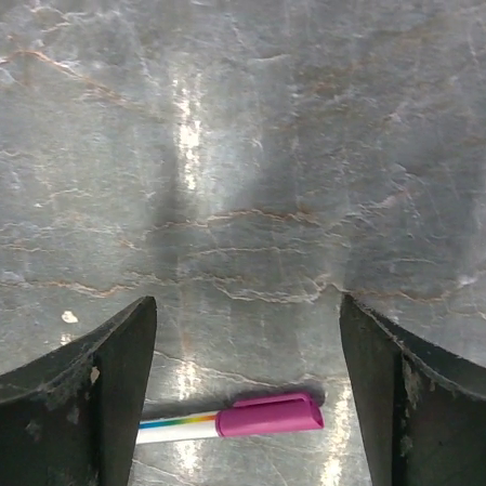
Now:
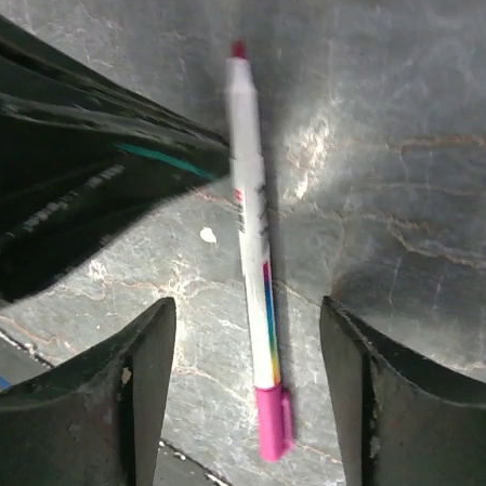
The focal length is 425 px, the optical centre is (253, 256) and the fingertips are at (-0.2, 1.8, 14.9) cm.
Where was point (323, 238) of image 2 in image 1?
[166, 302]
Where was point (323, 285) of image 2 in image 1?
[176, 340]
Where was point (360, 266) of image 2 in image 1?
[201, 318]
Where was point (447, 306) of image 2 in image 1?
[272, 336]
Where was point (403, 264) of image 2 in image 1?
[232, 311]
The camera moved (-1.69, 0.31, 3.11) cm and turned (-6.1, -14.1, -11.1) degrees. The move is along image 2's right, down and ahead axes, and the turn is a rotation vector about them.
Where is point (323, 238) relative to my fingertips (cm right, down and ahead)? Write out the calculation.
Match in image 1: (166, 302)
Lens distortion: small
With the camera's turn undone = (166, 302) rotated by (6.1, 14.1, 11.1) degrees = (269, 249)
Disparity in x = 269 - 323 = -54 px
Pixels from centre = 269 - 253 = 16 px
Depth = (focal length * move right - pixels from centre * move ahead) / disparity = (425 * (-1.69) - 16 * 3.11) / (-54) = (-718.25 - 49.76) / (-54) = -768.01 / (-54) = 14.2 cm
Right of the camera = (x - centre x) * depth / focal length = (323 - 253) * 14.2 / 425 = 2.3 cm
Down from the camera = (y - centre y) * depth / focal length = (238 - 256) * 14.2 / 425 = -0.6 cm
From the fingertips = (right, down, depth) - fingertips = (2.3, -0.6, 14.2) - (-0.2, 1.8, 14.9) = (2.5, -2.4, -0.7) cm
Between the fingers? no
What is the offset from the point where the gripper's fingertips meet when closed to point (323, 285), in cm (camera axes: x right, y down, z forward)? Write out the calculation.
Match in image 1: (176, 340)
Lens distortion: small
With the camera's turn undone = (176, 340) rotated by (6.1, 14.1, 11.1) degrees = (271, 287)
Disparity in x = 271 - 323 = -52 px
Pixels from centre = 271 - 253 = 18 px
Depth = (focal length * move right - pixels from centre * move ahead) / disparity = (425 * (-1.69) - 18 * 3.11) / (-52) = (-718.25 - 55.98) / (-52) = -774.23 / (-52) = 14.9 cm
Right of the camera = (x - centre x) * depth / focal length = (323 - 253) * 14.9 / 425 = 2.5 cm
Down from the camera = (y - centre y) * depth / focal length = (285 - 256) * 14.9 / 425 = 1.0 cm
From the fingertips = (right, down, depth) - fingertips = (2.5, 1.0, 14.9) - (-0.2, 1.8, 14.9) = (2.7, -0.8, 0.0) cm
Between the fingers? maybe
